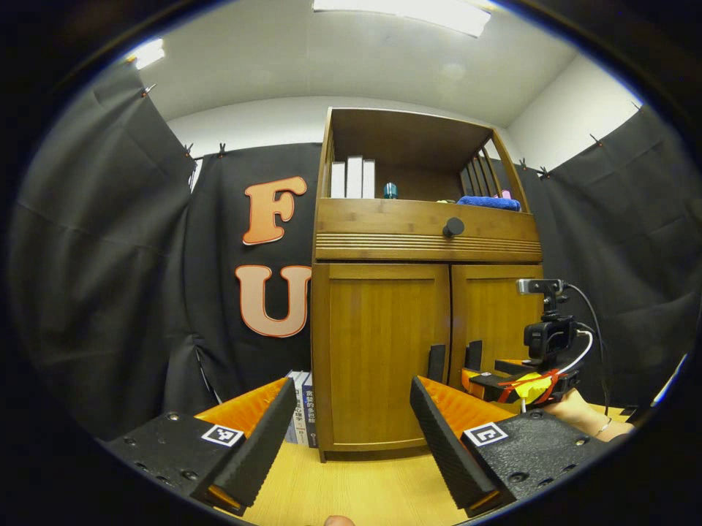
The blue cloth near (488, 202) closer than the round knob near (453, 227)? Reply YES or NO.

NO

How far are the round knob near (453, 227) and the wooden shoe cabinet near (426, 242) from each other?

~6.6 centimeters

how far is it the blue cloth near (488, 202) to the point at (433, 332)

~40.0 centimeters

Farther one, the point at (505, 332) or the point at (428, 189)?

The point at (428, 189)

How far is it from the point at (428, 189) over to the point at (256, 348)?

~104.4 centimeters

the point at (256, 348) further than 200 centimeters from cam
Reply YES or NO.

NO

